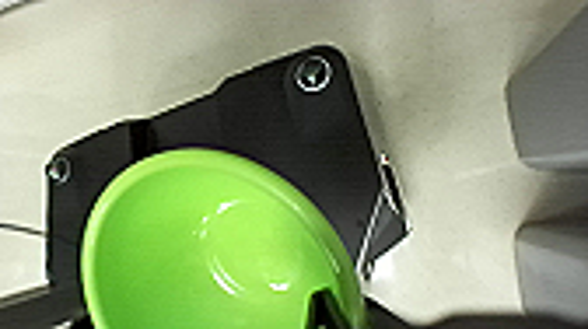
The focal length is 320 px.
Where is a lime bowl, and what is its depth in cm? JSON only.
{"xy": [218, 246], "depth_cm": 16.7}
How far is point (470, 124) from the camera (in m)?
0.671
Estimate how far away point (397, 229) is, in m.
0.436
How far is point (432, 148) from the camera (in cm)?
69.1
